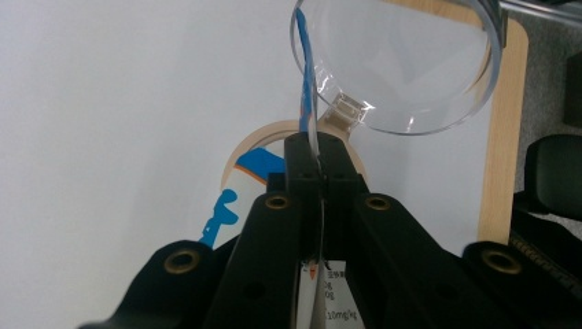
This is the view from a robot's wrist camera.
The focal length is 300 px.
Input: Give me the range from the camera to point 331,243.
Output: 8.9 cm
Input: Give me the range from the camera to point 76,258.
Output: 22.9 cm
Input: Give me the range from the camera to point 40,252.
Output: 22.7 cm
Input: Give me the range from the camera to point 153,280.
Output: 5.6 cm
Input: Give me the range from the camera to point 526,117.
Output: 102.4 cm
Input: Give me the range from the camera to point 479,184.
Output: 26.9 cm
